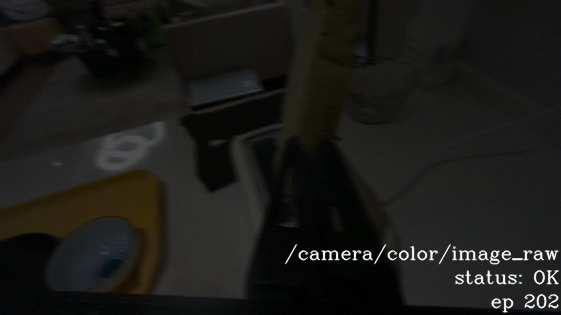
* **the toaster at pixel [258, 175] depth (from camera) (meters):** 0.31
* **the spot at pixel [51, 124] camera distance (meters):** 2.32
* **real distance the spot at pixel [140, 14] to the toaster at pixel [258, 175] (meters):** 3.31
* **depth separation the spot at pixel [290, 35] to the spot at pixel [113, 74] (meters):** 0.78
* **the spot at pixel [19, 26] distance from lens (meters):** 2.92
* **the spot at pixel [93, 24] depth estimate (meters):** 2.62
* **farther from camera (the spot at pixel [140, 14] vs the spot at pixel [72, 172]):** spot at pixel [140, 14]
